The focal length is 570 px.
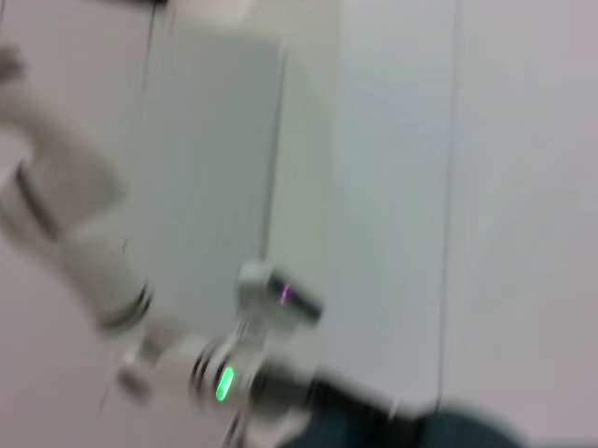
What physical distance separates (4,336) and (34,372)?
0.116 m

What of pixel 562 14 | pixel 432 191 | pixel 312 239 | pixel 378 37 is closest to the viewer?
pixel 562 14

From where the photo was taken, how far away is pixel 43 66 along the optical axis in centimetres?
148.5

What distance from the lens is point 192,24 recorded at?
1.600m

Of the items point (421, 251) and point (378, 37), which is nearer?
point (421, 251)

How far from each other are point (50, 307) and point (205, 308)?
1.282 ft

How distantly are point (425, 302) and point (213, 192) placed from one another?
2.771 ft

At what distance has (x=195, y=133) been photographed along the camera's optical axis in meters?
1.594

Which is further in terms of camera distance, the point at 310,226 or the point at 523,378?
the point at 310,226

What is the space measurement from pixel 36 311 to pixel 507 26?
1.263m

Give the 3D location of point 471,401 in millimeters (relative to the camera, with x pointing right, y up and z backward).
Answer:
(244, -251, -805)

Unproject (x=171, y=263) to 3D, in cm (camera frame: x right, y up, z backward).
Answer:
(-34.9, -10.9, -156.1)

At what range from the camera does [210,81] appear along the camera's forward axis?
1610 millimetres

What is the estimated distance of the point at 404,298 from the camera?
0.971 meters

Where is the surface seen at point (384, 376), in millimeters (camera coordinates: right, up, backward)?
(150, -268, -998)

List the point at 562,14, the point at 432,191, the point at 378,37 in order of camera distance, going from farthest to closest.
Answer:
the point at 378,37
the point at 432,191
the point at 562,14

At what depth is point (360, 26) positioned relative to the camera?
3.896ft

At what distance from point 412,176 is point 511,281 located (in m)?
0.286

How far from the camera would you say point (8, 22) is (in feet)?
4.798

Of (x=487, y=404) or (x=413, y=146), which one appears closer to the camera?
(x=487, y=404)

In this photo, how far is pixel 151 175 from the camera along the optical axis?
155.5 cm

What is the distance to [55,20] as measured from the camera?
4.905ft

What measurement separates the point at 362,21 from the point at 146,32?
0.672 metres
